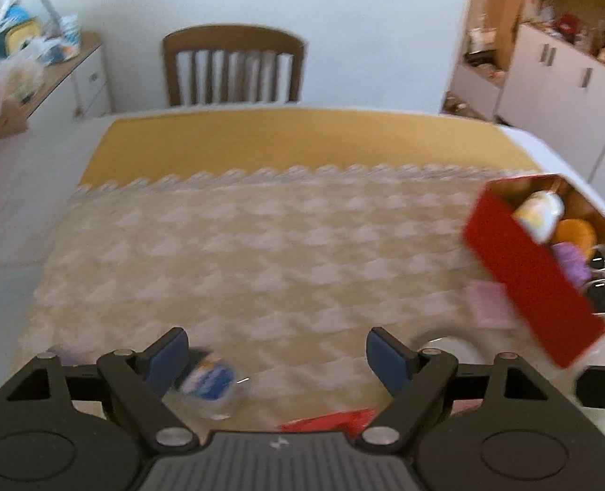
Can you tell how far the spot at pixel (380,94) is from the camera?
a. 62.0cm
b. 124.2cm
b

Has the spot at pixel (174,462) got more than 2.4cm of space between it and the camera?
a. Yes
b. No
a

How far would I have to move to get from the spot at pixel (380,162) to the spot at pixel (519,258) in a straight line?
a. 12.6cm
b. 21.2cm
b

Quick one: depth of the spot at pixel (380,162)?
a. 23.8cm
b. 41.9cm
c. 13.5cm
b

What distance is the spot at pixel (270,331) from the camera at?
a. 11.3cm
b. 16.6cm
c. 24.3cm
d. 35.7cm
c

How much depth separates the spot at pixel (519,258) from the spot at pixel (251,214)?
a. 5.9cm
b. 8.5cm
a

